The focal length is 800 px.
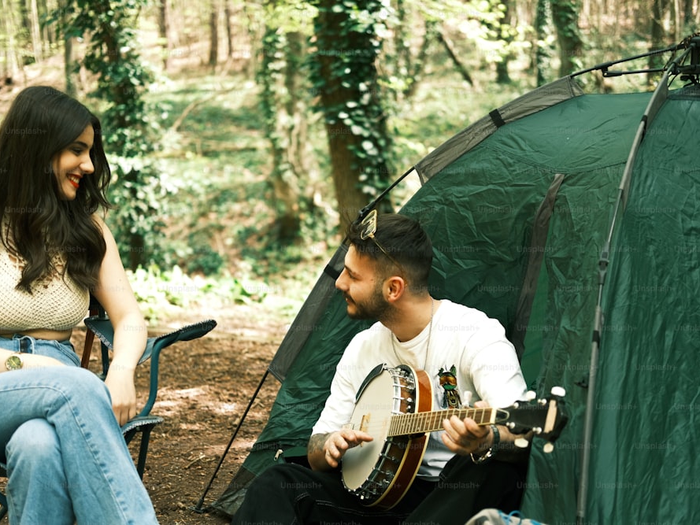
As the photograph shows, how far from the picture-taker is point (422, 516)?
220cm

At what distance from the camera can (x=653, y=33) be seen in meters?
9.31

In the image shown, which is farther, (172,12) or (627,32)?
(172,12)

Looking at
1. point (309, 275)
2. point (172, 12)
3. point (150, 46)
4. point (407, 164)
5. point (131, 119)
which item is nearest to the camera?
point (131, 119)

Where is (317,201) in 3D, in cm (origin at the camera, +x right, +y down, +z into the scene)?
(-43, -82, 1074)

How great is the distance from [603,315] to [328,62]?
4974mm

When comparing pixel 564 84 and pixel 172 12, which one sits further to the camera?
pixel 172 12

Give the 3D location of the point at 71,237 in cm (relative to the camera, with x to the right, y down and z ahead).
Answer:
(-92, -8, 263)

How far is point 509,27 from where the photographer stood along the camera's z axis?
9.19 meters

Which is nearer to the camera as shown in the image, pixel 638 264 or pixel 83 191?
pixel 638 264

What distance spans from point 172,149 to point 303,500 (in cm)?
1084

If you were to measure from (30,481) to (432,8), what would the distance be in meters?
7.84

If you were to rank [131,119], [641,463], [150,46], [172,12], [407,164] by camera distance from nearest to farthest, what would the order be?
[641,463], [131,119], [407,164], [150,46], [172,12]

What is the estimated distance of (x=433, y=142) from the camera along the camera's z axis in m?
12.0

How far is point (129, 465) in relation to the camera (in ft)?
7.05

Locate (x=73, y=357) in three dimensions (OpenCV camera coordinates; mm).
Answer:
(-926, 319, 2665)

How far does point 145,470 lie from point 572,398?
2189mm

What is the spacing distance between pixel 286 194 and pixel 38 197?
8.12 meters

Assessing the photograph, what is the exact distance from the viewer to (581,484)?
1.96m

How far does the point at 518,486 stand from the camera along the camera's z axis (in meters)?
2.19

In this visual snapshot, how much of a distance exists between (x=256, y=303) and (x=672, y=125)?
5.79 metres

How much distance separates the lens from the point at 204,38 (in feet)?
59.2

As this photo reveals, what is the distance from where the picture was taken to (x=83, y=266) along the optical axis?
8.77ft
